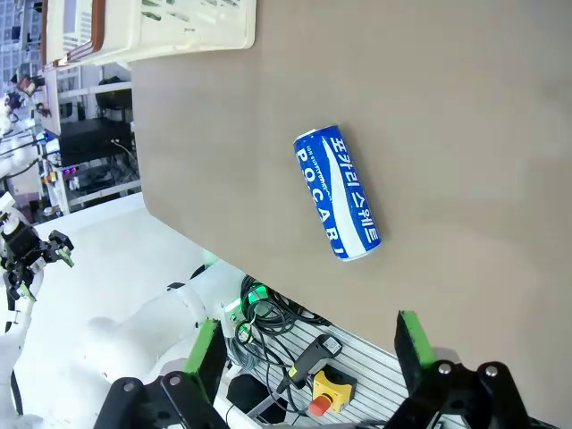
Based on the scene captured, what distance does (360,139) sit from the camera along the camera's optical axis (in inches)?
10.65

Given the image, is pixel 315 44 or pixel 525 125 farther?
pixel 315 44

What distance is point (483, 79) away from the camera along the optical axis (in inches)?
7.66

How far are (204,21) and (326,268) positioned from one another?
272 mm

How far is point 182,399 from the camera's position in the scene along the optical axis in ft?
0.29

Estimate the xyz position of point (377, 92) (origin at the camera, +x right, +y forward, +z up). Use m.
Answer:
(0.084, 0.248, 0.110)

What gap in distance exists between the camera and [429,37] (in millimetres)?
207

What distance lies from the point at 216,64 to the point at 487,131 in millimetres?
288

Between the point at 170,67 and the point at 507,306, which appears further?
the point at 170,67

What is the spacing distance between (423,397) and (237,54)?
0.34 m

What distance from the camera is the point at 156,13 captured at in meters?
0.22

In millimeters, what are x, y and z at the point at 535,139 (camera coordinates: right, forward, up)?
(194, 184, 63)

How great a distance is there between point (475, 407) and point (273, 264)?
0.30m

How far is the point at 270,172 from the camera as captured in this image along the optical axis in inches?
13.26

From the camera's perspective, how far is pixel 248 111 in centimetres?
33.0

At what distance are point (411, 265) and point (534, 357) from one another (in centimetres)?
15.9

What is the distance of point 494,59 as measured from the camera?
0.602 ft

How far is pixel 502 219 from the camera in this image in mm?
216

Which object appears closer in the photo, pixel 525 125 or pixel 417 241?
pixel 525 125

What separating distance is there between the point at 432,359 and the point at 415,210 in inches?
7.39

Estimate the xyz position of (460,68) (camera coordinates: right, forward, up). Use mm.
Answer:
(141, 202, 120)

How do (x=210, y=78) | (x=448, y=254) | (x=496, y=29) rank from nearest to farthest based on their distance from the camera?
(x=496, y=29), (x=448, y=254), (x=210, y=78)

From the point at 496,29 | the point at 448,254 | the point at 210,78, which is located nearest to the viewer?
the point at 496,29
